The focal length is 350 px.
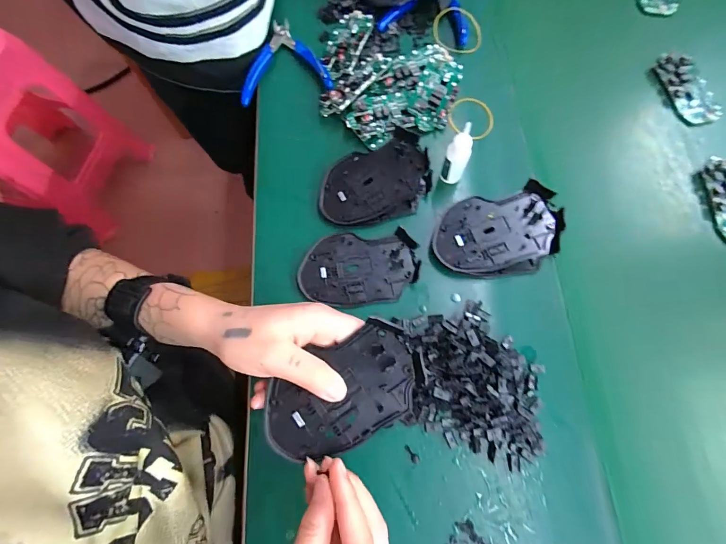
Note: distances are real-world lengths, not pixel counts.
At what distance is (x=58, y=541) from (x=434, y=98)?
0.450m

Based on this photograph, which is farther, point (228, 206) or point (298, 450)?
point (228, 206)

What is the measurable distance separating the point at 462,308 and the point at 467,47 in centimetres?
31.4

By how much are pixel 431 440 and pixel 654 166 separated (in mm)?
377

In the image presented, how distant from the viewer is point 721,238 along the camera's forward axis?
1.163ft

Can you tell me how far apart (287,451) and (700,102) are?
558mm

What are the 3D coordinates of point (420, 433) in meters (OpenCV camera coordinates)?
(0.049, 0.139, 0.300)

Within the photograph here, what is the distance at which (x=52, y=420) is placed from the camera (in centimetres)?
18.2

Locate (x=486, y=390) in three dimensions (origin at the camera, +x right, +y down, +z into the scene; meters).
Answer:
(0.103, 0.099, 0.292)

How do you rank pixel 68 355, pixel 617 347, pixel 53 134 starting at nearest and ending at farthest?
pixel 68 355, pixel 617 347, pixel 53 134

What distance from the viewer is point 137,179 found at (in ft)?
3.992

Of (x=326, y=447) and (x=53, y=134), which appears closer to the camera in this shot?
(x=326, y=447)

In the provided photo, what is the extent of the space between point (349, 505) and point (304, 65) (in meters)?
0.455

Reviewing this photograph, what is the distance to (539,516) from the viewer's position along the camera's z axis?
280mm

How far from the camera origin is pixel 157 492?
0.775 ft

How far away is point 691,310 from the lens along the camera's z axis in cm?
36.3

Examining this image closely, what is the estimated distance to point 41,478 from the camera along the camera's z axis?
17.1cm

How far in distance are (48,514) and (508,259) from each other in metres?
0.349

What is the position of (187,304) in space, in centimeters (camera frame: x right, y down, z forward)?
(-13.5, 2.5, 26.7)

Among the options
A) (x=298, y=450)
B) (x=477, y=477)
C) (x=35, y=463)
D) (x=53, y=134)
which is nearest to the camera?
(x=35, y=463)

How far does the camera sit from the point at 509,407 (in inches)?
11.61

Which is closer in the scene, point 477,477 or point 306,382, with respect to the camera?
point 306,382

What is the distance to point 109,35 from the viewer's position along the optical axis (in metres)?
0.384
